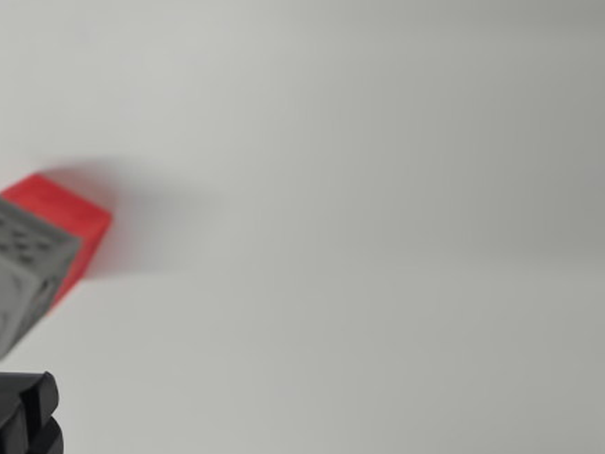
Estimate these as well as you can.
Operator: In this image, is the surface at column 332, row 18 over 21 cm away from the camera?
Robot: Yes
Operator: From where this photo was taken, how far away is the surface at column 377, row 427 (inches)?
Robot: 19.1 in
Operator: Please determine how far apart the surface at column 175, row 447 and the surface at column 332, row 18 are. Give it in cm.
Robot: 31.2 cm
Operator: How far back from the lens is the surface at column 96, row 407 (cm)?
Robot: 50.0 cm
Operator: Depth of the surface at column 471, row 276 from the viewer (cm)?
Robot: 44.5 cm
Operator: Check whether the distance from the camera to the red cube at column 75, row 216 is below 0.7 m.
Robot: Yes
